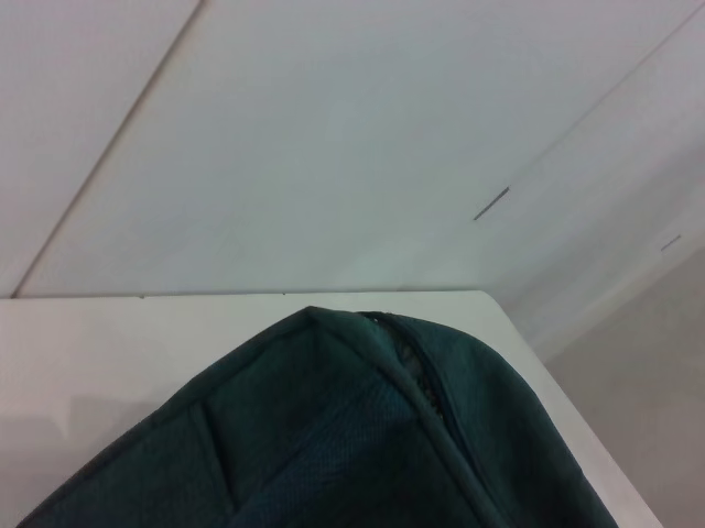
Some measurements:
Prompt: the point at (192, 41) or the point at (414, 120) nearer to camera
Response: The point at (192, 41).

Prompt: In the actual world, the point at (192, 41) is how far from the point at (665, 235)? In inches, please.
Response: 41.3 in.

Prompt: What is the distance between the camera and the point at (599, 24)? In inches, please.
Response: 17.6 in.

